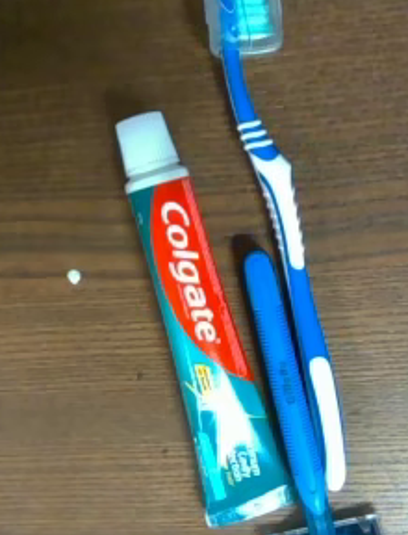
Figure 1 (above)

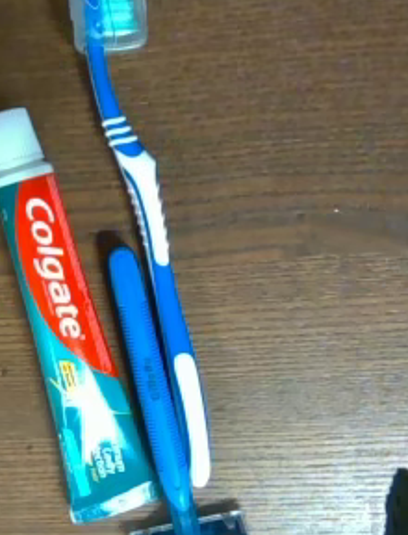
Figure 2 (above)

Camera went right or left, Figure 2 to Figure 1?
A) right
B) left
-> B) left
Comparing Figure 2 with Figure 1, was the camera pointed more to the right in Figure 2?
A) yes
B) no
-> A) yes
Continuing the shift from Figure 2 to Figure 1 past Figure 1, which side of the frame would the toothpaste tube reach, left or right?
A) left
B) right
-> B) right
